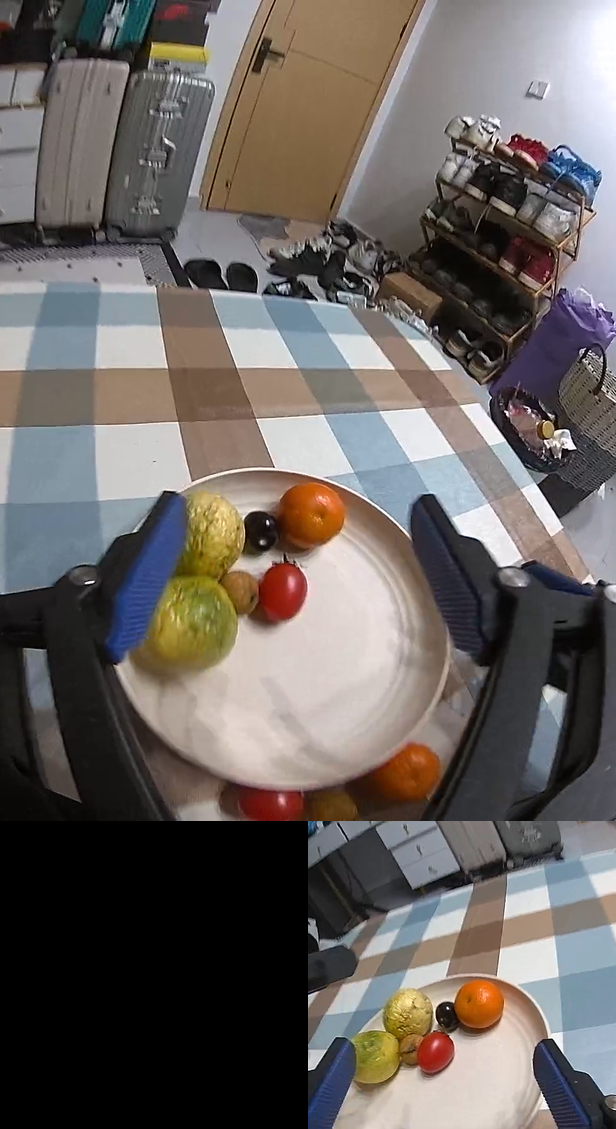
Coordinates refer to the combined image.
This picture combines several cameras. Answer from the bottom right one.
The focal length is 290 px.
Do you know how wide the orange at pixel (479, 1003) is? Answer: 45mm
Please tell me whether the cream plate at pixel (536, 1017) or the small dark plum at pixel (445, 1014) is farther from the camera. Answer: The small dark plum
